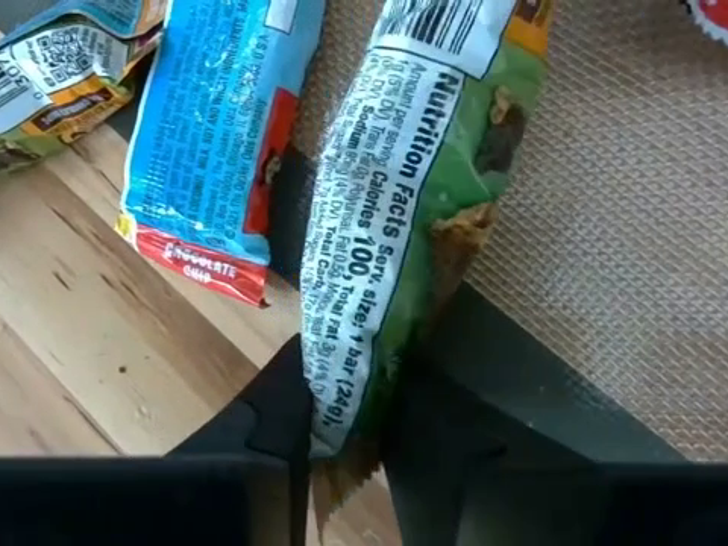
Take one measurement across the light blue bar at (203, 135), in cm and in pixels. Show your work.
True span: about 3.3 cm
Edges: (135, 122), (283, 151)
Span in pixels = sqrt((283 - 135)^2 + (151 - 122)^2) = 151 px
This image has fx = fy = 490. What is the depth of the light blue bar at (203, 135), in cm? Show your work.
Depth = focal length * true span / span in pixels = 490 * 3.3 / 151 = 10.7 cm
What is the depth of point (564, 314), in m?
0.10
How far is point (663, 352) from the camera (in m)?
0.09
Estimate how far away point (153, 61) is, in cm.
10.6
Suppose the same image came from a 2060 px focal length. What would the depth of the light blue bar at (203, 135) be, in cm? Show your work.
Depth = focal length * true span / span in pixels = 2060 * 3.3 / 151 = 45.0 cm
